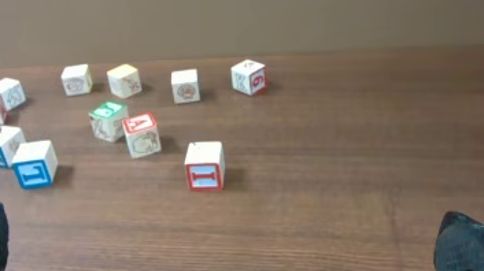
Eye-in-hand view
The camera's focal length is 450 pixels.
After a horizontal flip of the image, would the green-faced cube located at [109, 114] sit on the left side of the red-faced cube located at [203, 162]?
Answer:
no
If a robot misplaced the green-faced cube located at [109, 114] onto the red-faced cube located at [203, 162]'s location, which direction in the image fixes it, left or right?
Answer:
left
